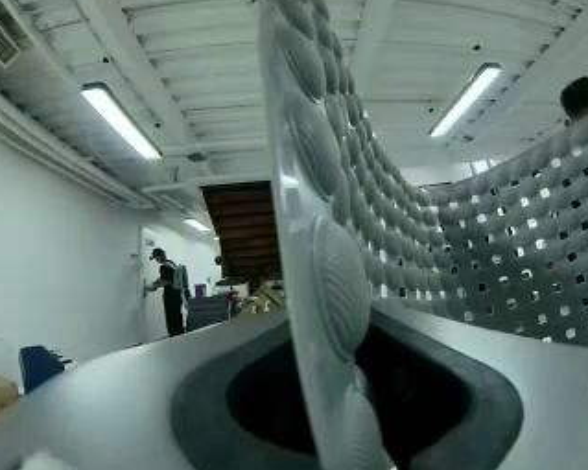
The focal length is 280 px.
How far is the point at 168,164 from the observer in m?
3.472

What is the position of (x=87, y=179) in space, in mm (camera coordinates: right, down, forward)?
(-2463, -523, 2978)

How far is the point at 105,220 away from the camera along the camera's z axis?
3.613m

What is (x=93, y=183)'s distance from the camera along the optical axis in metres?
3.122

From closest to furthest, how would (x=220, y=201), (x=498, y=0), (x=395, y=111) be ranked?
1. (x=498, y=0)
2. (x=395, y=111)
3. (x=220, y=201)

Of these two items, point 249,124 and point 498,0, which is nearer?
point 498,0

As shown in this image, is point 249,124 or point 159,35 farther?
point 249,124

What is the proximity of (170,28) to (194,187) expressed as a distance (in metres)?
2.516

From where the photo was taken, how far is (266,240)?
4933mm

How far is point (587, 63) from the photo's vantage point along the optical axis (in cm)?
161.9

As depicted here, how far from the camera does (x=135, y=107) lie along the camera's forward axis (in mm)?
2259

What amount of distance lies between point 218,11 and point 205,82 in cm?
72.6

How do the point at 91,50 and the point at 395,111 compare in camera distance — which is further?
the point at 395,111

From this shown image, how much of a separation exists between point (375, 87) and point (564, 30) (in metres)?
1.924

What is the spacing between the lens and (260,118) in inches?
106.12

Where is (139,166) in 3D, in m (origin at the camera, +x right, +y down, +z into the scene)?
(-2.020, -0.790, 3.385)

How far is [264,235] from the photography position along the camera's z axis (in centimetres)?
484.9

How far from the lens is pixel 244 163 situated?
3659 mm

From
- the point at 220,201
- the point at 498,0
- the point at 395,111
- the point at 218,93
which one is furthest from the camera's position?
the point at 220,201

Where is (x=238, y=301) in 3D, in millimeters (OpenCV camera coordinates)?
(-718, 869, 3737)

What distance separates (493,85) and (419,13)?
60.24 inches

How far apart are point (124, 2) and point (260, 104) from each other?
1447 millimetres

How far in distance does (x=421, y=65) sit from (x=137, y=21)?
2.260m
